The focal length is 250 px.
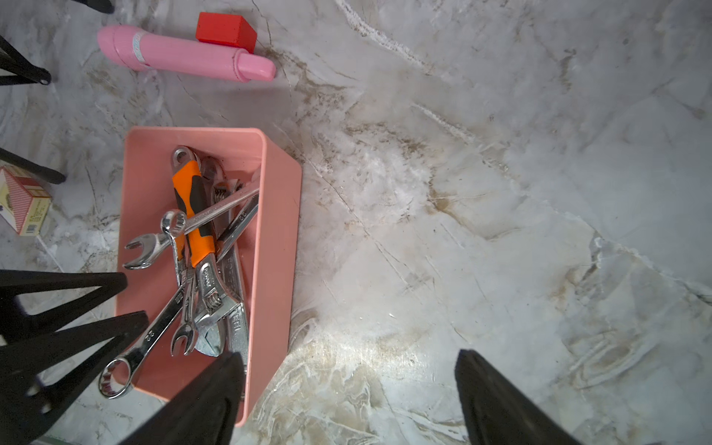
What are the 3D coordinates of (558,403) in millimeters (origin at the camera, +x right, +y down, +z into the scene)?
(185, 152, 222)

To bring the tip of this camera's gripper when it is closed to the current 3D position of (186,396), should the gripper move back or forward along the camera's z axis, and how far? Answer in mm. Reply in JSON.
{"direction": "back", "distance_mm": 25}

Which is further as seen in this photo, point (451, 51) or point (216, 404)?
point (451, 51)

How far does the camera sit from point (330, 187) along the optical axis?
0.276 meters

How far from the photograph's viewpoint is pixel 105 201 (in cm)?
36.4

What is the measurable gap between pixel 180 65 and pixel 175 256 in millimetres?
209

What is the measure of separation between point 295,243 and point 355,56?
20.1 centimetres

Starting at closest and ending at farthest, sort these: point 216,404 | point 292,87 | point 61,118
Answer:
point 216,404
point 292,87
point 61,118

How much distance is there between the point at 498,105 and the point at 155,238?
339 millimetres

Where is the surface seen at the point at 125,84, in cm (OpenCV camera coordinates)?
(-31.8, -17.9, 35.1)

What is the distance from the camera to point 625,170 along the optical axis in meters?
0.210

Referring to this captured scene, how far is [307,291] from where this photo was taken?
0.284m

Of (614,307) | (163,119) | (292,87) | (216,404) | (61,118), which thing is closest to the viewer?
(216,404)

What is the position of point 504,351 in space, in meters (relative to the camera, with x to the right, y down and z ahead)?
(0.144, 0.114, 0.233)

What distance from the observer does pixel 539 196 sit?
0.226m

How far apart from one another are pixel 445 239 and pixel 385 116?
0.133 metres

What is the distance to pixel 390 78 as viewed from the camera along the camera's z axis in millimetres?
259

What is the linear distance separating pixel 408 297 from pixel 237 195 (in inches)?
7.86

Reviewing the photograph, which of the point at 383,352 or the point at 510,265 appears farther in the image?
the point at 383,352

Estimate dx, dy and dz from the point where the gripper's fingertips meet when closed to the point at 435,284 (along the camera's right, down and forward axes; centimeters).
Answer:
(8.3, 0.9, 15.4)

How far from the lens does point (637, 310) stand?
0.208 metres

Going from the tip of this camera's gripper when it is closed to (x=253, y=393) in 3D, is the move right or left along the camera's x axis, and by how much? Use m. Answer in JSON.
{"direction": "left", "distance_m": 0.083}

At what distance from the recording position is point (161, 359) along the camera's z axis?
0.825ft

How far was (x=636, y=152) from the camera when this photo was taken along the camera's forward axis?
0.682 ft

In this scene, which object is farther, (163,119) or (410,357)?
(163,119)

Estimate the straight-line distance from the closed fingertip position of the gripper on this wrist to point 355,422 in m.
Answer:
0.231

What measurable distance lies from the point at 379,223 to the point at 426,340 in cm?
12.0
